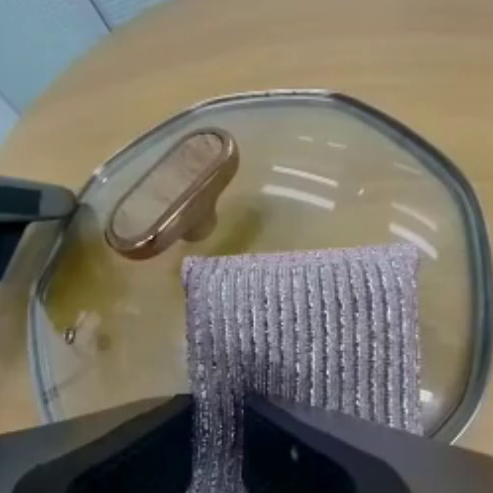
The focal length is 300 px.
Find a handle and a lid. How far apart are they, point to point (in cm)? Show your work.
Handle: pixel (171, 191), depth ≈ 12.8 cm
Lid: pixel (167, 274), depth ≈ 19.9 cm
Difference across the image ≈ 4.4 cm
Depth difference = 19.9 − 12.8 = 7.1 cm
Distance = √(difference across the image² + depth difference²) = √(4.4² + 7.1²) = 8.4 cm
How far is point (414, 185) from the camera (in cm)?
16.3
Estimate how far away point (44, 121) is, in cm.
41.8
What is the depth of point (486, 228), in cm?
13.2
